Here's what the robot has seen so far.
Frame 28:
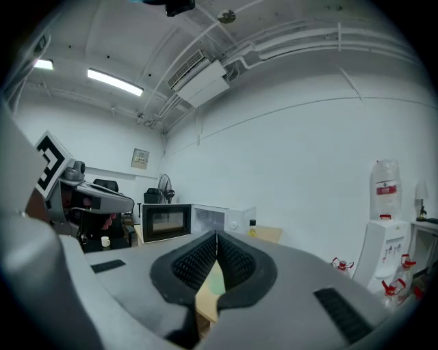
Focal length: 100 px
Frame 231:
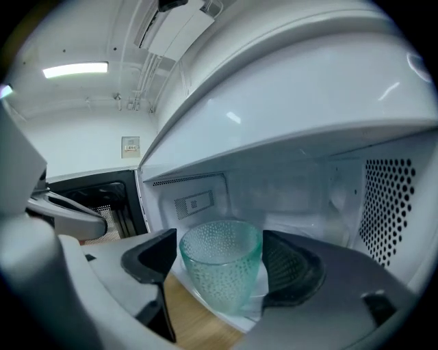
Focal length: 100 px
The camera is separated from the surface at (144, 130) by 2.2 meters.
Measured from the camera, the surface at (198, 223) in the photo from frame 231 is 0.3 meters away.
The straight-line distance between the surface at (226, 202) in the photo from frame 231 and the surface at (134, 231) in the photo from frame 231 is 0.3 meters.
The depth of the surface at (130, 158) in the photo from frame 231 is 2.0 meters.
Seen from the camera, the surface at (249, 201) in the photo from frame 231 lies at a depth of 0.3 meters.
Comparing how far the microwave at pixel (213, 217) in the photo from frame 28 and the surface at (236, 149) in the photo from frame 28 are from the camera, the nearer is the microwave at pixel (213, 217) in the photo from frame 28.
